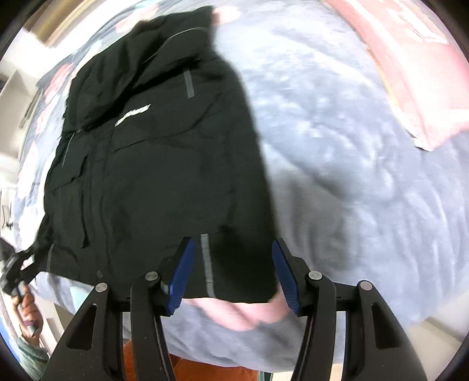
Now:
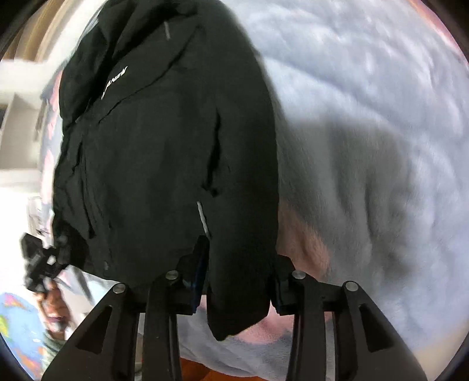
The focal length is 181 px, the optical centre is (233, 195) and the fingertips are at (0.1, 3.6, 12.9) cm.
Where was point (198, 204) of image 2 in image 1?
[206, 235]
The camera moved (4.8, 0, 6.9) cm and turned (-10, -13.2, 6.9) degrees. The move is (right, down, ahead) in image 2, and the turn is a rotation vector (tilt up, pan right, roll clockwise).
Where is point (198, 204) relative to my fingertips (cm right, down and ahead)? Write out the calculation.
Same point in image 1: (206, 235)
Lens distortion: small
Corrected for the turn = (206, 235) rotated by (10, 13.2, -6.9) degrees = (251, 203)
Shift in x = 251 − 198 = 53 px
Pixels from centre = 251 − 233 = 18 px
Depth = (focal length × move right − pixels from centre × move ahead) / shift = (181 × 4.8 − 18 × 6.9) / 53 = (868.8 − 124.2) / 53 = 744.6 / 53 = 14.0 cm
Right of the camera = (x − centre x) × depth / focal length = (198 − 233) × 14.0 / 181 = -2.7 cm
Down from the camera = (y − centre y) × depth / focal length = (204 − 195) × 14.0 / 181 = 0.7 cm
Offset = (right, down, depth) − fingertips = (-2.7, 0.7, 14.0) − (0.1, 3.6, 12.9) = (-2.8, -2.9, 1.1) cm
Between the fingers? no
